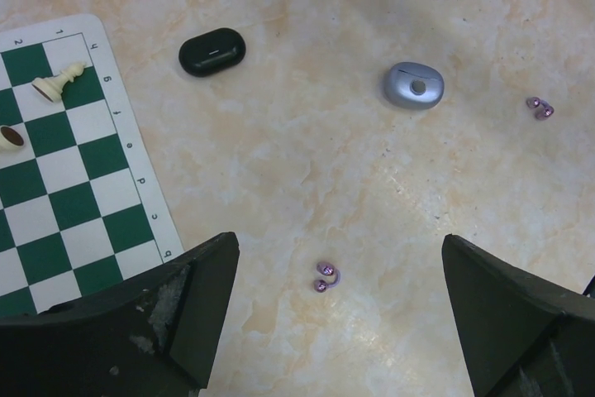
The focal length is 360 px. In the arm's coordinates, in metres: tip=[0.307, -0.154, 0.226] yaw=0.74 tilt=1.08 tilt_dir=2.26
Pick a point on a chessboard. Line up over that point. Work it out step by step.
Chessboard: at (80, 128)
Spot straight below the gripper: (314, 261)
Error right in the picture ~ -0.229 m
Error up in the picture ~ 0.123 m
Picture right, in the arm's axes = (cos(yaw), sin(yaw)) = (cos(0.74), sin(0.74)) = (0.738, 0.674)
Picture up, in the arm's axes = (-sin(yaw), cos(yaw)) = (-0.674, 0.738)
Move = error right * picture right + error up * picture up = -0.229 * (0.738, 0.674) + 0.123 * (-0.674, 0.738) = (-0.252, -0.064) m
Goal = tip + move = (0.307, -0.154) + (-0.252, -0.064) = (0.055, -0.218) m
Distance to move = sqrt((-0.252)**2 + (-0.064)**2) = 0.260 m
Lined up already (within 0.02 m)? 0.260 >= 0.02, so no
